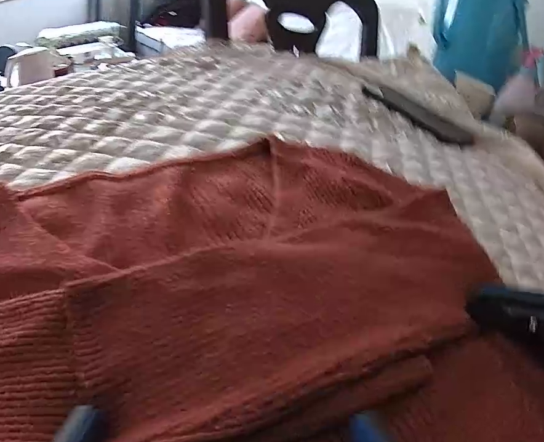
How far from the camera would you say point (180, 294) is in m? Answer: 0.136
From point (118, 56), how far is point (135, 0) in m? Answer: 2.410
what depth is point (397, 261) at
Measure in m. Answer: 0.181
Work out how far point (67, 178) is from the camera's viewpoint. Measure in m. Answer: 0.207
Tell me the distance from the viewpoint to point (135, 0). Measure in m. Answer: 3.222
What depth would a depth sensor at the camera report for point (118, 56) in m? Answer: 1.493
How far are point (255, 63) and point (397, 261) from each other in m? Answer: 0.433
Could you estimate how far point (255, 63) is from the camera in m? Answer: 0.524
